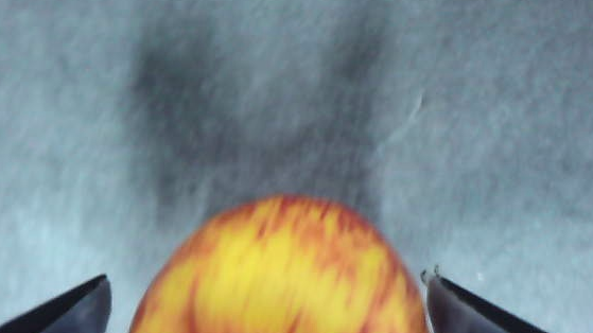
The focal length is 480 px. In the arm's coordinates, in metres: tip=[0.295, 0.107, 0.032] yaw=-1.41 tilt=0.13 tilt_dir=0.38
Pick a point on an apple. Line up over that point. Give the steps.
Apple: at (277, 323)
Spot straight below the gripper: (274, 287)
Gap right in the picture ≈ 0.002 m
Gap up in the picture ≈ 0.010 m (as if seen from straight overhead; perspective puts the point's pixel below the landing spot)
Picture right, in the arm's axes = (cos(yaw), sin(yaw)) = (cos(-1.41), sin(-1.41)) = (0.160, -0.987)
Picture up, in the arm's axes = (-sin(yaw), cos(yaw)) = (0.987, 0.160)
Move = gap right * picture right + gap up * picture up = 0.002 * (0.160, -0.987) + 0.010 * (0.987, 0.160) = (0.010, 0.000) m
Target = tip + move = (0.295, 0.107) + (0.010, 0.000) = (0.305, 0.107) m
Distance to move = sqrt(0.010^2 + 0.000^2) = 0.010 m
Already lined up (within 0.02 m)? 0.010 < 0.02, so yes
